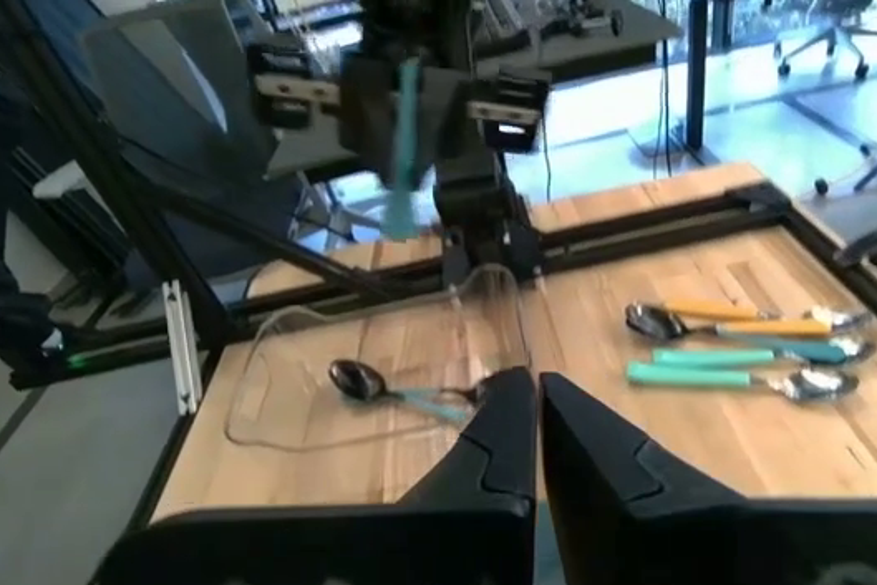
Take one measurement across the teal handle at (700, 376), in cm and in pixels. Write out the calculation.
True size ≈ 11.0 cm
Endpoints: (627, 372), (751, 380)
Size in the image = √((751 − 627)² + (380 − 372)²) = 124 px
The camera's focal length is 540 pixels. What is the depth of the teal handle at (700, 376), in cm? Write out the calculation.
Distance from the camera = focal length × true size ÷ size in the image = 540 × 11.0 ÷ 124 = 47.9 cm
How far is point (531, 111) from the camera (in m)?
0.345
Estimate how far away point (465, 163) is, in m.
0.593
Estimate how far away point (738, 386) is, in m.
0.489
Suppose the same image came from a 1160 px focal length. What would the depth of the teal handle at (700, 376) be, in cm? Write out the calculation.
Distance from the camera = focal length × true size ÷ size in the image = 1160 × 11.0 ÷ 124 = 102.9 cm
